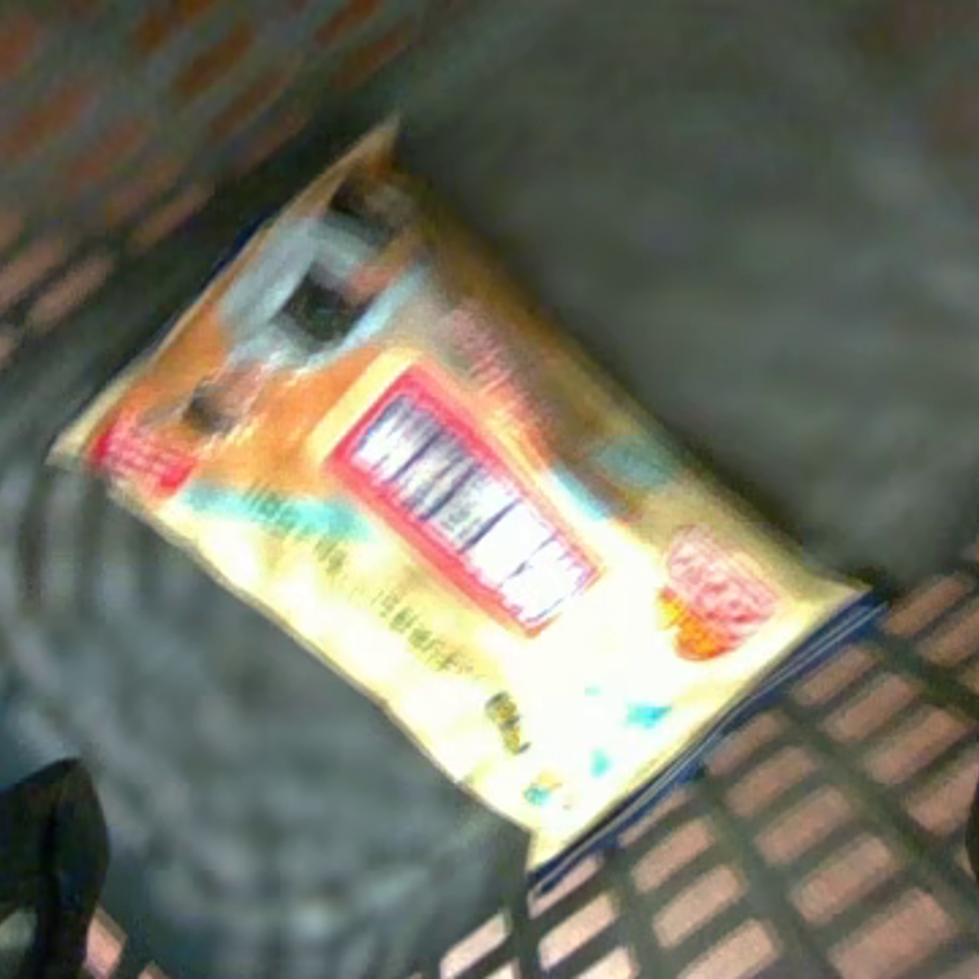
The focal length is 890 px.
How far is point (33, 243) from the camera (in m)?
0.205
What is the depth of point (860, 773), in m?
0.233
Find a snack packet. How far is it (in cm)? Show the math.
Pixel: (368, 439)
Endpoints: (214, 281), (695, 754)
Size in pixels = √((695 - 214)² + (754 - 281)²) = 675 px
Actual size ≈ 20.3 cm
Depth = focal length · actual size / size in pixels = 890 · 20.3 / 675 = 26.8 cm
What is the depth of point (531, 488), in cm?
26.4
